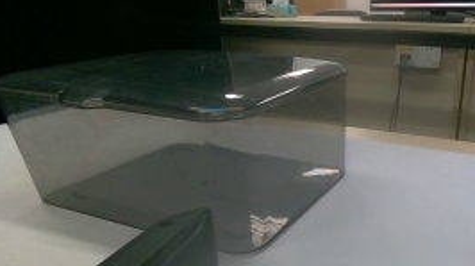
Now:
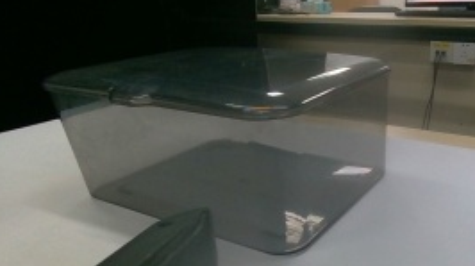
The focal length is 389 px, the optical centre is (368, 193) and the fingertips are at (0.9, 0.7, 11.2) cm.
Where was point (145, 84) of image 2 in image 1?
[98, 86]
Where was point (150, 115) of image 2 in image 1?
[103, 118]
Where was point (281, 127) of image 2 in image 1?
[236, 129]
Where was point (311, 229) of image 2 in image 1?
[274, 229]
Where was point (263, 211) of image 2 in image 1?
[223, 212]
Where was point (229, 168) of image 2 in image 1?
[186, 170]
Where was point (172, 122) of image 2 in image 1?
[126, 125]
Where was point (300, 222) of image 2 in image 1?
[259, 222]
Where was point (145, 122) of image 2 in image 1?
[98, 125]
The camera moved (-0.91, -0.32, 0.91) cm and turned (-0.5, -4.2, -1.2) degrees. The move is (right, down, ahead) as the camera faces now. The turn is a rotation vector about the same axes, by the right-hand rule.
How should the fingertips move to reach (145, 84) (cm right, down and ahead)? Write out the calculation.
In image 1: (98, 86)
Lens distortion: small
Without the rotation = (98, 86) rotated by (0.5, 4.2, 1.2) degrees = (140, 82)
Shift in x = 140 - 145 = -5 px, too small to triangulate
Estimated depth ≈ 25.6 cm
Right of the camera ≈ -14.8 cm
Down from the camera ≈ -7.3 cm
From the fingertips = (right, down, depth) - fingertips = (-14.8, -7.3, 25.6) - (0.9, 0.7, 11.2) = (-15.7, -8.0, 14.4) cm
Between the fingers? no
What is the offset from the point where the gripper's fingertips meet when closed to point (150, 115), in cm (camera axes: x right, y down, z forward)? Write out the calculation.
In image 1: (103, 118)
Lens distortion: small
Without the rotation = (103, 118) rotated by (0.5, 4.2, 1.2) degrees = (144, 113)
Shift in x = 144 - 150 = -6 px, too small to triangulate
Estimated depth ≈ 25.1 cm
Right of the camera = (x - centre x) * depth / focal length = (150 - 368) * 25.1 / 389 = -14.1 cm
Down from the camera = (y - centre y) * depth / focal length = (115 - 193) * 25.1 / 389 = -5.0 cm
From the fingertips = (right, down, depth) - fingertips = (-14.1, -5.0, 25.1) - (0.9, 0.7, 11.2) = (-15.0, -5.7, 13.9) cm
Between the fingers? no
